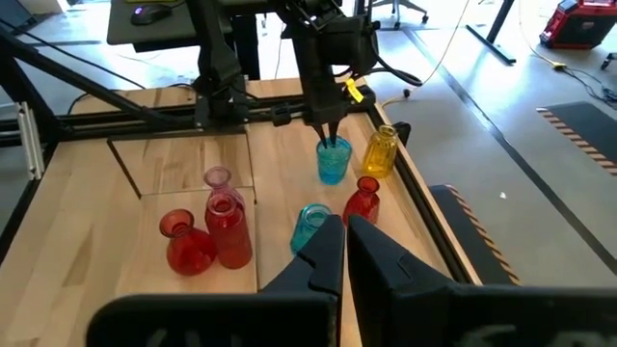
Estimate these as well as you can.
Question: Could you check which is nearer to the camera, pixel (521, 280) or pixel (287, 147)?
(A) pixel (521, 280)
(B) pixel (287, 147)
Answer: B

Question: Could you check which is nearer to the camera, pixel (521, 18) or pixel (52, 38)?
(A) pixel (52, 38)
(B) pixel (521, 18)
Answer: A

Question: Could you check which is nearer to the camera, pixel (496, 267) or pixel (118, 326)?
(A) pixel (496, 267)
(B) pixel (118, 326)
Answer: B

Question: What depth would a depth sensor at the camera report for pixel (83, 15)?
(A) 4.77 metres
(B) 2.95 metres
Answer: B

